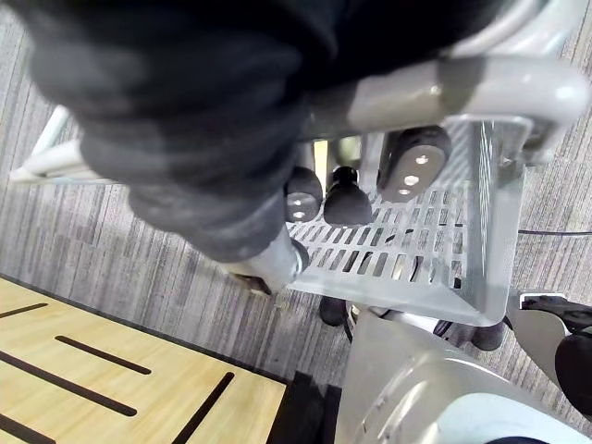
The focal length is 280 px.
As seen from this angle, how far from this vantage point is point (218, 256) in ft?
0.268

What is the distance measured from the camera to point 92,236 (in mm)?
799

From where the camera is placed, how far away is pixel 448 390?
149mm

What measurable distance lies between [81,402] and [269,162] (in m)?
0.570

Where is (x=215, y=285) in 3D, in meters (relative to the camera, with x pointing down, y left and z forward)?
(0.140, 0.193, 0.744)

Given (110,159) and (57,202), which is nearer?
(110,159)

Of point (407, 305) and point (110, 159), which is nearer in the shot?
point (110, 159)

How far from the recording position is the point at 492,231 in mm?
172

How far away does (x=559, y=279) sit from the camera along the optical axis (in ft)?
2.144

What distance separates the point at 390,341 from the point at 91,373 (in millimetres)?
543

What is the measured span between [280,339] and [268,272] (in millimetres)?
672

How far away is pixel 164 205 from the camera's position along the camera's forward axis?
0.065m

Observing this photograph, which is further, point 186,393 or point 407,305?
point 186,393

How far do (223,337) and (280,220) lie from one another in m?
0.731

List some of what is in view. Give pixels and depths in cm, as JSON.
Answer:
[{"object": "white slatted basket", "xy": [415, 258], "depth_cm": 23.4}, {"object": "handle", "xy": [462, 92], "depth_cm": 5.6}]

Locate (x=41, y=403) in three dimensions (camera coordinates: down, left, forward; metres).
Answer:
(0.257, 0.372, 0.413)

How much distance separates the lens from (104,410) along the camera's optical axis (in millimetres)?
439

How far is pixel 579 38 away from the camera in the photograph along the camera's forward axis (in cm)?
64.4
